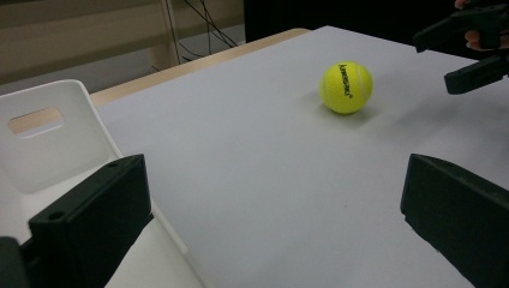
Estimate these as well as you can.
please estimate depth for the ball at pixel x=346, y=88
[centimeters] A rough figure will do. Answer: Roughly 32 cm.
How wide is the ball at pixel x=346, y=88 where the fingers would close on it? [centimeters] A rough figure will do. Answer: Just about 6 cm.
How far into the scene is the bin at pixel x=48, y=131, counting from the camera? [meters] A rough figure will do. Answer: It's 0.25 m away.
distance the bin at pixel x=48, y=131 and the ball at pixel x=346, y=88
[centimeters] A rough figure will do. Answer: Roughly 33 cm in a straight line.
